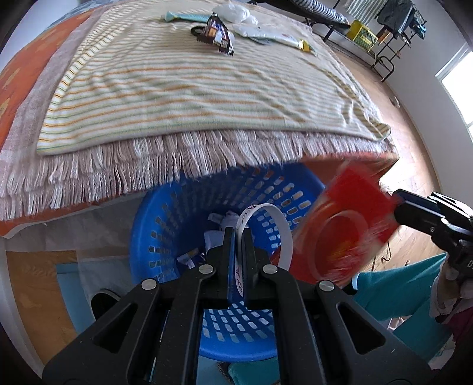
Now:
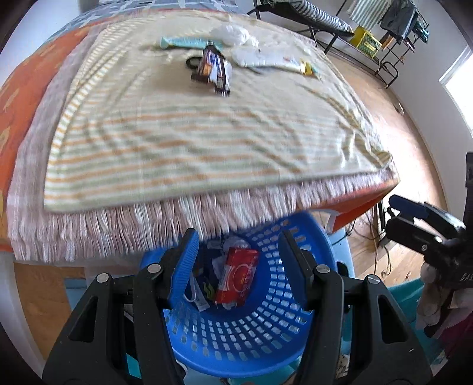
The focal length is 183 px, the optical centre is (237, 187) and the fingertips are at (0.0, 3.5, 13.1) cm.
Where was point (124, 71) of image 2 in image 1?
[130, 37]
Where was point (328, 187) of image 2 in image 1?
[332, 142]
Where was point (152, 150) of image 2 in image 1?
[158, 93]
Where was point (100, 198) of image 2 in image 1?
[99, 134]
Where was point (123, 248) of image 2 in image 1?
[116, 187]
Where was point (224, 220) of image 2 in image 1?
[230, 155]
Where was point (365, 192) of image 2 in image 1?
[367, 155]
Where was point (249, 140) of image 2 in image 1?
[253, 91]
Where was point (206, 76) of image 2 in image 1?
[211, 36]
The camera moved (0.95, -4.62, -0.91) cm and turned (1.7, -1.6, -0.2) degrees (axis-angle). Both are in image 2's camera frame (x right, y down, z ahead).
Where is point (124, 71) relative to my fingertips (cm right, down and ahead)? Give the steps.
In image 1: (130, 37)
Lens distortion: too large to triangulate
Depth ≈ 17.0 cm
Right of the camera ≈ -15.0 cm
Down from the camera ≈ -15.3 cm
Offset = (right, down, depth) - fingertips = (-15.0, -15.3, 17.0) - (0.0, 3.5, 13.1) = (-15.0, -18.8, 3.9) cm
Would the fingertips close on that exact spot? no
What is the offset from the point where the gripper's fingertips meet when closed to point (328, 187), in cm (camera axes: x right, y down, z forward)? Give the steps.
In image 1: (332, 142)
Lens distortion: too large to triangulate
Depth ≈ 19.5 cm
Right of the camera ≈ 10.7 cm
Down from the camera ≈ 0.1 cm
Offset = (right, down, depth) - fingertips = (10.7, 0.1, 19.5) - (0.0, 3.5, 13.1) = (10.7, -3.4, 6.4) cm
Would the fingertips close on that exact spot? no
